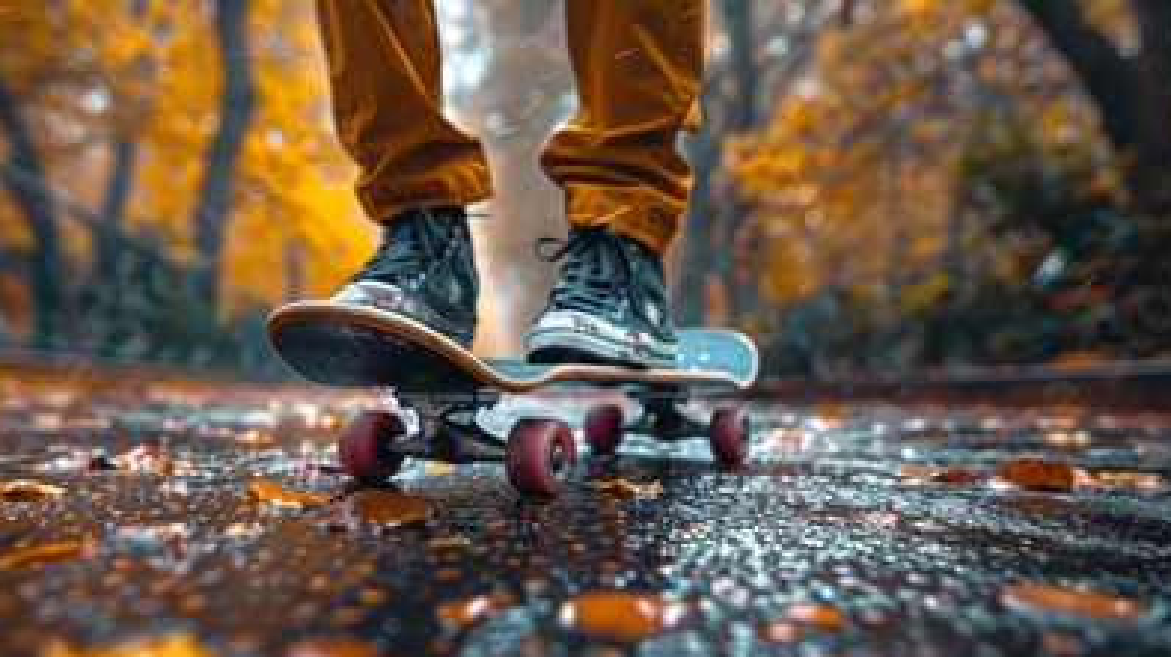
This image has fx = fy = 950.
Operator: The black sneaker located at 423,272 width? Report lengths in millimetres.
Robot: about 105mm
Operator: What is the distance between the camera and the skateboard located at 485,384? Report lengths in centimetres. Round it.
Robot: about 78cm
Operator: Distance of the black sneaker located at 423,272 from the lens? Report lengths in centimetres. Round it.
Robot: about 82cm
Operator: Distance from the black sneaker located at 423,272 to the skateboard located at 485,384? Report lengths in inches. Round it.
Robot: about 5in
